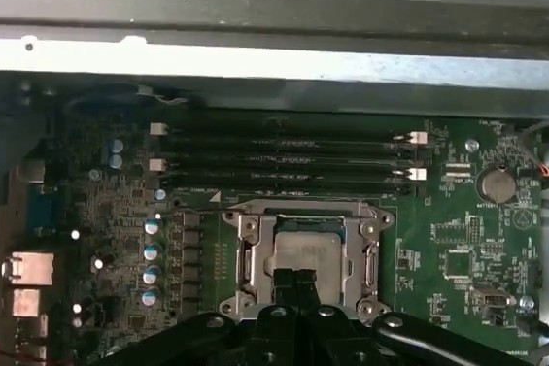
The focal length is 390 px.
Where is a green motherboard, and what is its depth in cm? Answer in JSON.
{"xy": [158, 181], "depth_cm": 21.7}
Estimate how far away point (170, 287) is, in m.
0.23
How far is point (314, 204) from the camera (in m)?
0.23
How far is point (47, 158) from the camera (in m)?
0.21
